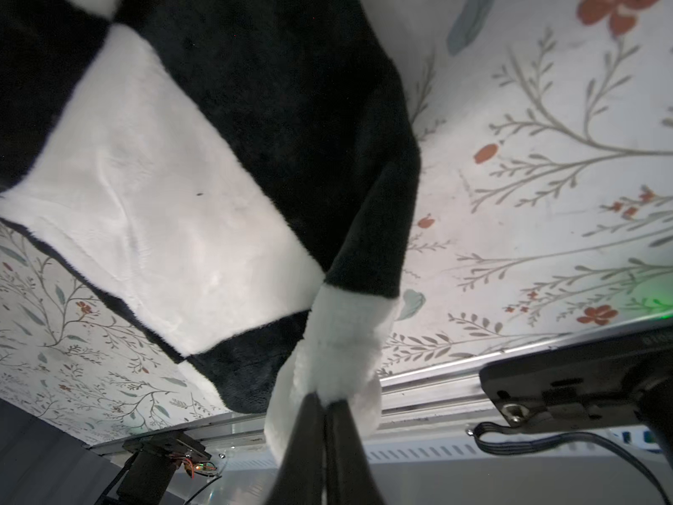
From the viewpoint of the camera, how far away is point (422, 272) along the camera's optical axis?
0.157 m

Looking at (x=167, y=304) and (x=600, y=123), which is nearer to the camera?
(x=600, y=123)

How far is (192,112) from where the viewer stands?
0.389 ft

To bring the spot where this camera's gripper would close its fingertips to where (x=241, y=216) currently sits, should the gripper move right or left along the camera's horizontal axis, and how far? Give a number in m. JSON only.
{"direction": "left", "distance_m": 0.047}

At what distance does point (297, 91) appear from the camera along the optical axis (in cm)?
10.8

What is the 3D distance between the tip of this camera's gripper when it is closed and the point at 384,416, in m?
0.190

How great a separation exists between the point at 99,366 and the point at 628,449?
17.99 inches

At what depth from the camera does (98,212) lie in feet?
0.493

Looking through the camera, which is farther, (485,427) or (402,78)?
(485,427)

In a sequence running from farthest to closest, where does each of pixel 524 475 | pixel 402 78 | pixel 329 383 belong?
pixel 524 475, pixel 402 78, pixel 329 383

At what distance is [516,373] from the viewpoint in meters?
0.178

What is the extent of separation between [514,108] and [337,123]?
66mm

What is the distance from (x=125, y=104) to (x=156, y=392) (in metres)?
0.332

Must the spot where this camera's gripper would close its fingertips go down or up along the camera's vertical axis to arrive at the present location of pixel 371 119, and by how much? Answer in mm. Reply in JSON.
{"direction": "up", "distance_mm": 97}

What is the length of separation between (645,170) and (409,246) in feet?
0.302

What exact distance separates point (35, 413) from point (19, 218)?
0.591 m

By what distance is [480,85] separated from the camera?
4.06 inches

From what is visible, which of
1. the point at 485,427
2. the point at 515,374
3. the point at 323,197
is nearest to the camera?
the point at 323,197

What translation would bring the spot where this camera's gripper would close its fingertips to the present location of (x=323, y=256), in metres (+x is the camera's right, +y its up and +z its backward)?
(-0.005, 0.048, -0.053)

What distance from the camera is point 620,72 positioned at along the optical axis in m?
0.095

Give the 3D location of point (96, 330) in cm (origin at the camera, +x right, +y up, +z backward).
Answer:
(-23.7, -7.2, -27.3)

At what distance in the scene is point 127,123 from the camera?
4.65 inches

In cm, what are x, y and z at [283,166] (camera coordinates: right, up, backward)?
(-2.4, 3.6, -12.6)

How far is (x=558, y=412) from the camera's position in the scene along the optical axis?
17.2 centimetres

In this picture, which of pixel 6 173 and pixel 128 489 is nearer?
pixel 6 173

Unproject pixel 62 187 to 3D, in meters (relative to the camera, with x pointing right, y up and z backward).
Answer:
(-0.138, 0.031, -0.138)

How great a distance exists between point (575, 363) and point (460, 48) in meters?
0.166
